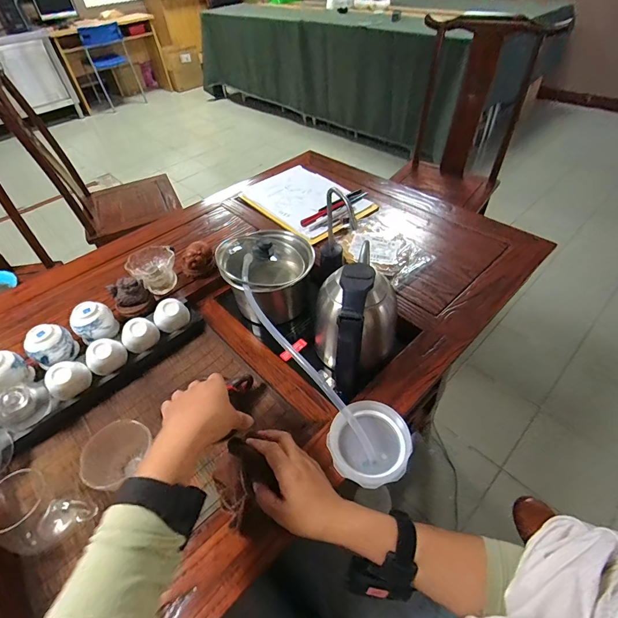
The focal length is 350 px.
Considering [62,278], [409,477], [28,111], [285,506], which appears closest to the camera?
[285,506]

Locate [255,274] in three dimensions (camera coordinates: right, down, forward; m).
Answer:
(-0.102, -0.065, 0.666)

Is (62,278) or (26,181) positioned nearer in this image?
(62,278)

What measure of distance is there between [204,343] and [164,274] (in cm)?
16.5

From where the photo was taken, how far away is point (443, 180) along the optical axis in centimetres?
168.3

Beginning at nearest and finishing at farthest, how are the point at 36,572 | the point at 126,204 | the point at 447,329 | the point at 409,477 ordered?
the point at 36,572 → the point at 447,329 → the point at 409,477 → the point at 126,204

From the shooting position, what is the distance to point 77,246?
186.6 cm

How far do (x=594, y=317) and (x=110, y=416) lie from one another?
158.1 centimetres

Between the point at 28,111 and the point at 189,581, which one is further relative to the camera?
the point at 28,111

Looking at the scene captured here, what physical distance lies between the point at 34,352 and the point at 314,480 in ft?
1.631

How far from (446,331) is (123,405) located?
57.6 cm

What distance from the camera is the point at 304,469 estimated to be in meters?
0.416

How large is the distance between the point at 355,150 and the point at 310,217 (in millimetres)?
2048

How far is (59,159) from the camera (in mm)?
1480

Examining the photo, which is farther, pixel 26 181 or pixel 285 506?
pixel 26 181

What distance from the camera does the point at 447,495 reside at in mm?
1114

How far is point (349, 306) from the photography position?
0.509 meters

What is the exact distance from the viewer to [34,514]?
0.460m

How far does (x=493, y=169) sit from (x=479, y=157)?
0.154 meters

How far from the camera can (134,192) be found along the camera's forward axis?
1720 mm

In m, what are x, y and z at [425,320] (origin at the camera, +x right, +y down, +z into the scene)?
(0.215, 0.022, 0.643)

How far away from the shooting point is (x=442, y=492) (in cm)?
111.7

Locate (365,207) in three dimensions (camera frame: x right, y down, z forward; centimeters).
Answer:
(14.5, -25.9, 89.0)
